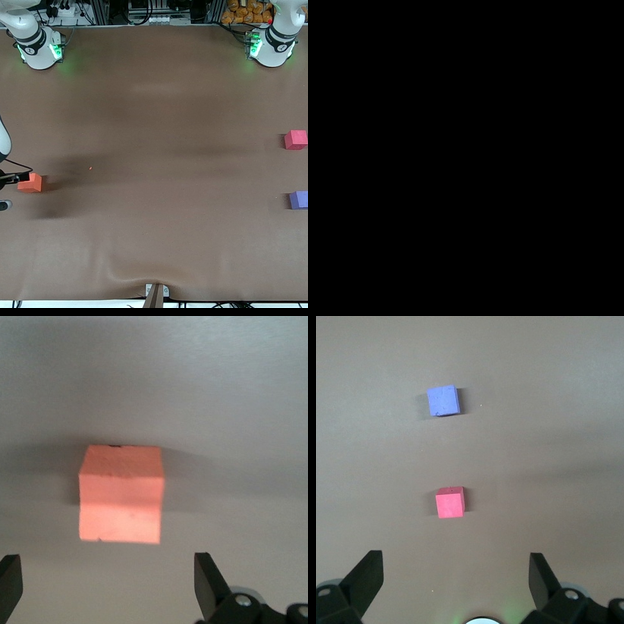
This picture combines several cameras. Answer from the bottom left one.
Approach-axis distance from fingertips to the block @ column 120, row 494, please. 6.5 cm from the fingertips.
